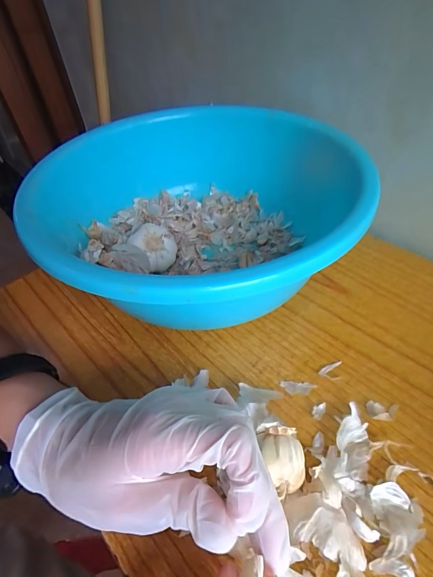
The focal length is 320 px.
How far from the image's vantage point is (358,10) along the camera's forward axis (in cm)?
33.2

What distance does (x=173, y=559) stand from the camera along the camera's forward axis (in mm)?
196

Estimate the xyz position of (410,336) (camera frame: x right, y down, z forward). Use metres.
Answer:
(0.180, 0.045, 0.294)

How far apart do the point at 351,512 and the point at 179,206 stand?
1.176 ft

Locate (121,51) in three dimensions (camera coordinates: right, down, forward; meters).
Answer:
(-0.209, -0.523, 0.700)

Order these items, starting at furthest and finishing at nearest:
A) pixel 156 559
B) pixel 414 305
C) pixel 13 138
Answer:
pixel 13 138
pixel 414 305
pixel 156 559

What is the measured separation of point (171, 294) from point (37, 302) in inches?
8.97

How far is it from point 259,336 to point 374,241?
0.198 m

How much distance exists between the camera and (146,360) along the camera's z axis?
0.958 feet

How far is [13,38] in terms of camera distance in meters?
1.190

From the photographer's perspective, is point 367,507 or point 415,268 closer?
point 367,507

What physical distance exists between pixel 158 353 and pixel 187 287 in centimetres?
12.4

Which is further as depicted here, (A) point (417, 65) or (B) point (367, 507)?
(A) point (417, 65)

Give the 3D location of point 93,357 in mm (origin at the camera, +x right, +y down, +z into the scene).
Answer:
(-116, 65, 299)

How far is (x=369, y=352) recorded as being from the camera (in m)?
0.286

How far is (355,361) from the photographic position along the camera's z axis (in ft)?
0.920

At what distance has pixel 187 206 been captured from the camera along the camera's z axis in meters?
0.418

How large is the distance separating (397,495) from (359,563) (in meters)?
0.048

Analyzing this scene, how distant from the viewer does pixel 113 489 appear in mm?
160

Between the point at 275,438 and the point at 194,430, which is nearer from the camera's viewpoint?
the point at 194,430

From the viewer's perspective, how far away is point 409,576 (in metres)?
0.179

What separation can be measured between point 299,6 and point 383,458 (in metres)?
0.422

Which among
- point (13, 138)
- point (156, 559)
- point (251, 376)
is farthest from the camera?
point (13, 138)
